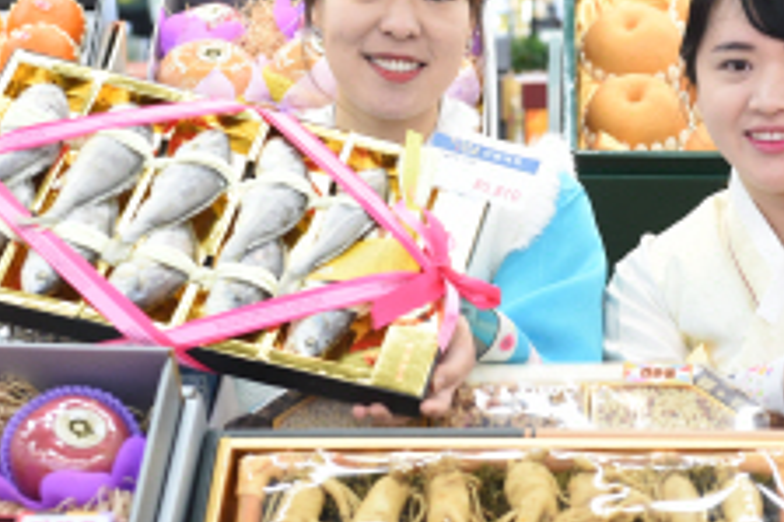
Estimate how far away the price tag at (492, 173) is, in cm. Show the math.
Opposite edges: (429, 145), (540, 173)
Physical span ≈ 14.8 cm
Apparent span = √((540 - 429)² + (173 - 145)²) = 114 px
Focal length ≈ 1430 px
Distance = focal length · physical span / apparent span = 1430 · 14.8 / 114 = 185.6 cm
